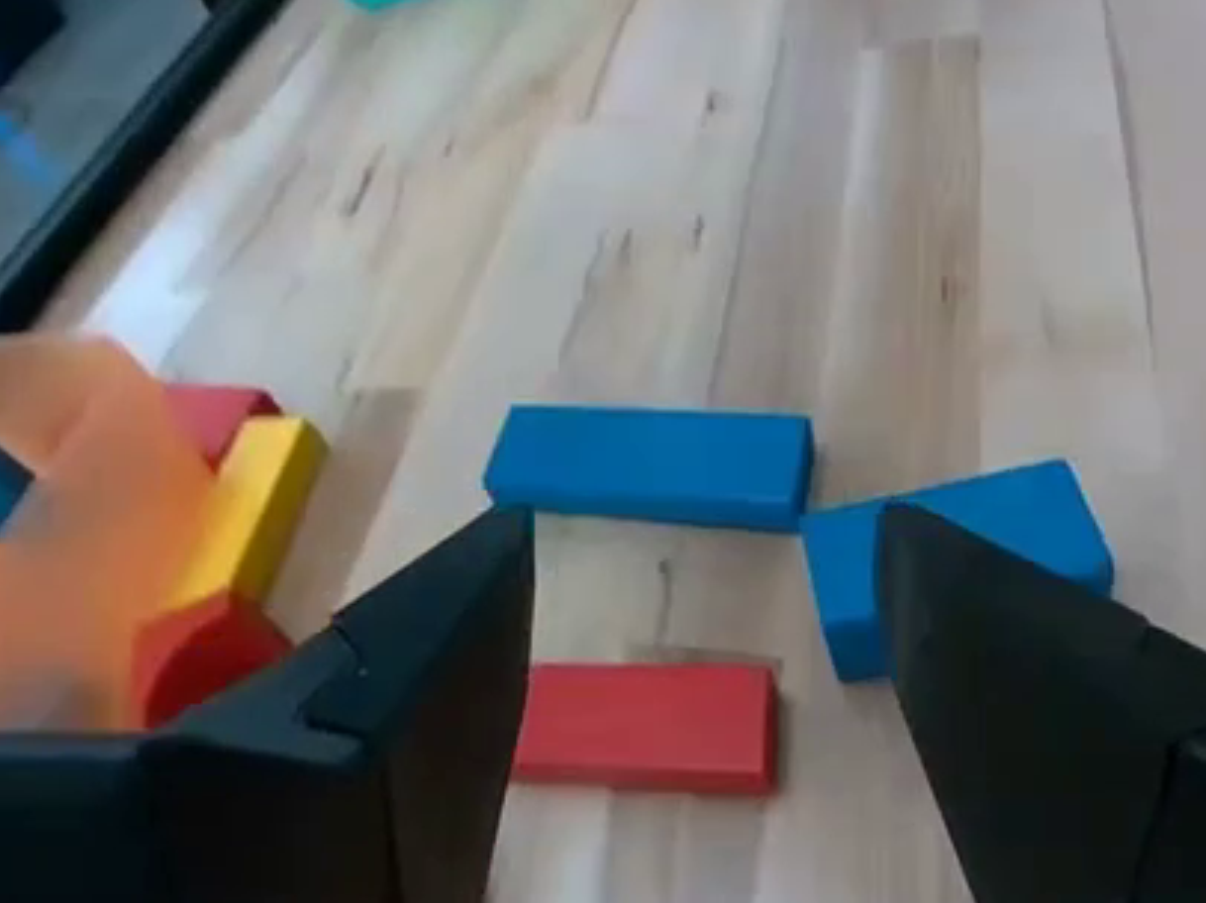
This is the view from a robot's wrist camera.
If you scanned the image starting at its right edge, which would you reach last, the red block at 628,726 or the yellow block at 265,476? the yellow block
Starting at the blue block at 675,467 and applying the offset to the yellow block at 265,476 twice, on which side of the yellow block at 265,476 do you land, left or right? left
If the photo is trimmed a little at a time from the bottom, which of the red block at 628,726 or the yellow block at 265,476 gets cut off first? the red block
